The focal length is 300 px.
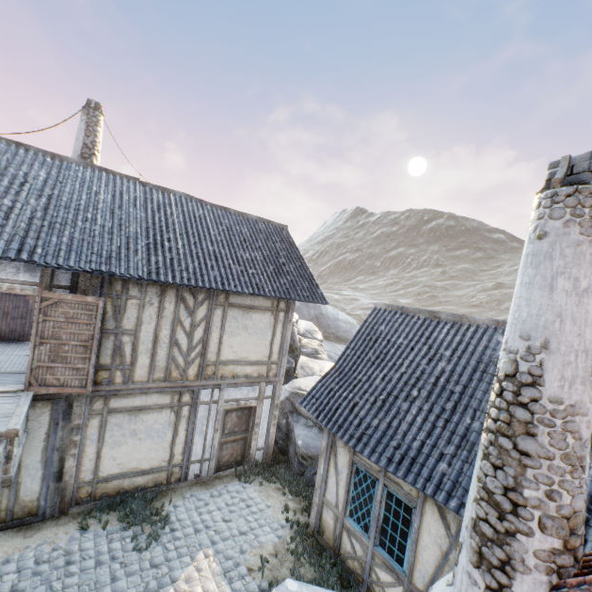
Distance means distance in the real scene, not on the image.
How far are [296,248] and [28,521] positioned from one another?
1076 cm

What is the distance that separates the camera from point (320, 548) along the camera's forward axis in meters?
7.22

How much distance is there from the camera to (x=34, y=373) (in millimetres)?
6489

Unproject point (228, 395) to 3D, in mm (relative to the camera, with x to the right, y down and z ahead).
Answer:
(-2095, 3092, 9309)

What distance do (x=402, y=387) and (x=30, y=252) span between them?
8.31 meters

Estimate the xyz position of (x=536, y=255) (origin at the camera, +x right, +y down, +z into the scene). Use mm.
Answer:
(2902, -485, 3624)

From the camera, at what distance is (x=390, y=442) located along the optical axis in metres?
6.00

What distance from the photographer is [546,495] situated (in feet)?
10.7

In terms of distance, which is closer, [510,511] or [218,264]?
[510,511]

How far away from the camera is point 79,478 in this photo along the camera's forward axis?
7.28m

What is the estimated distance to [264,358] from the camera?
992 centimetres

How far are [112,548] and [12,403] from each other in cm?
374

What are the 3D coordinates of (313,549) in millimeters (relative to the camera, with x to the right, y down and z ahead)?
(426, 6041, 7165)

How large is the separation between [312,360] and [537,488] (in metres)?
19.4

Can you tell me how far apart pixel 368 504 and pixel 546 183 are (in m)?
6.64

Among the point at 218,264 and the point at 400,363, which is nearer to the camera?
the point at 400,363

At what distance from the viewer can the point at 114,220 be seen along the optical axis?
791cm

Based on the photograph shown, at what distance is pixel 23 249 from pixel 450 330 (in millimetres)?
9389

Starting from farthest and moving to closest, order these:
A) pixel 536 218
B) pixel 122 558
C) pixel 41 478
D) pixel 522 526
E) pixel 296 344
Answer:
pixel 296 344 > pixel 41 478 > pixel 122 558 > pixel 536 218 > pixel 522 526

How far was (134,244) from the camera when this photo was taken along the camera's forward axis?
7717 mm

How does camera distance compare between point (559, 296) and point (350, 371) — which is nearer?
point (559, 296)

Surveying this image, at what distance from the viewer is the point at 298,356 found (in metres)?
15.9

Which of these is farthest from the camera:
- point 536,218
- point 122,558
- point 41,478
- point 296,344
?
point 296,344
